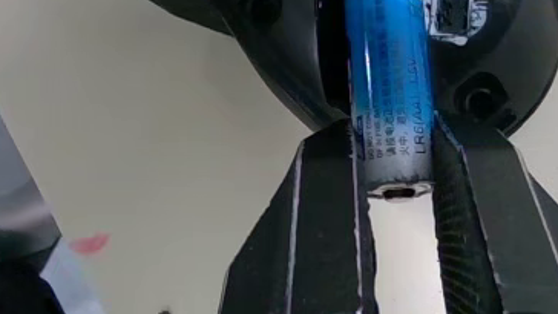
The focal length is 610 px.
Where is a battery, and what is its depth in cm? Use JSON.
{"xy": [391, 111], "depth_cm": 9.3}
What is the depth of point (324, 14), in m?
0.104
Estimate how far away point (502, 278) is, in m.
0.062
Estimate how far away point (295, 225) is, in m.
0.070
